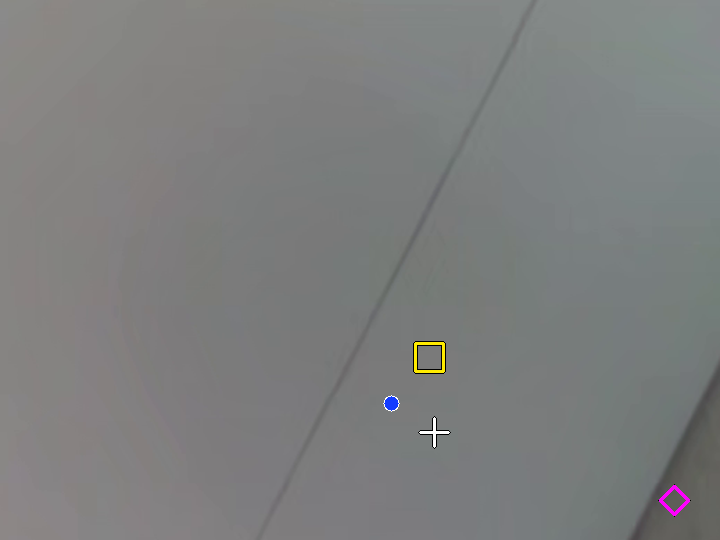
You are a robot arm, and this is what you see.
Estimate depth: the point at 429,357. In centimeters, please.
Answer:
48.0
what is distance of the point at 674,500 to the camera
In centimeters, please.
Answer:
115.7
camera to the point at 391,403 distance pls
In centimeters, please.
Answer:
46.4
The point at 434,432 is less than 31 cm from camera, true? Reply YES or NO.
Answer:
NO
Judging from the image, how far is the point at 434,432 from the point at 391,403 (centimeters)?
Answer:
6.9
